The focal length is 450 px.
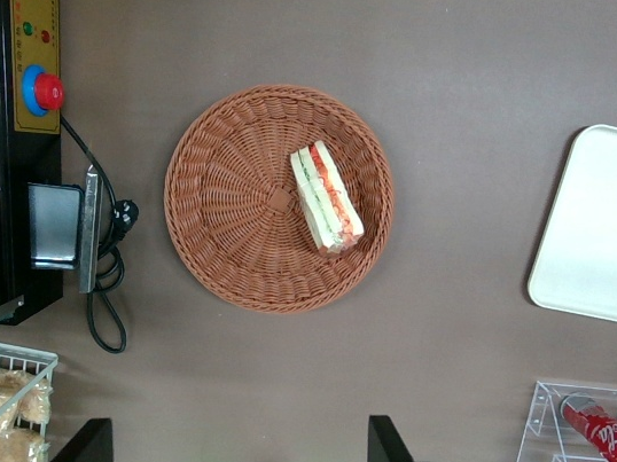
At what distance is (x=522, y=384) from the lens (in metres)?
0.675

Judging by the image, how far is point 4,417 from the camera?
0.598 metres

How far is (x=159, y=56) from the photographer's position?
22.96 inches

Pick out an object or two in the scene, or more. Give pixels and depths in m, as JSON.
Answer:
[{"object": "sandwich", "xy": [326, 197], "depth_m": 0.528}, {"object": "tray", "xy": [610, 235], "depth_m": 0.637}, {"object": "basket", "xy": [226, 212], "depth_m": 0.604}]

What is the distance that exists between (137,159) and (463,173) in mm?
449

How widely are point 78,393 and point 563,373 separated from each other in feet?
2.433

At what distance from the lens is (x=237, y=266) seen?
611 mm

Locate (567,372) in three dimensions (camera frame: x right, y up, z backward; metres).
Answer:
(0.395, -0.216, -0.674)

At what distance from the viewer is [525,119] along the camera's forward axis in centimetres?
60.9

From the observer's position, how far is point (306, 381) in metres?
0.667

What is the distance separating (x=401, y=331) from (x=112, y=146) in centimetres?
48.6

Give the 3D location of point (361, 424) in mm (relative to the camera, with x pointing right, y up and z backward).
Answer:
(83, -302, -681)

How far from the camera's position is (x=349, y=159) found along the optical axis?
595 mm

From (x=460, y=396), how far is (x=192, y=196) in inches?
19.64

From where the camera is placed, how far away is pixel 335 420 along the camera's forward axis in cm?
67.9

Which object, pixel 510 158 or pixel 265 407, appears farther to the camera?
pixel 265 407

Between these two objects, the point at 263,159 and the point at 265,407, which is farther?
the point at 265,407
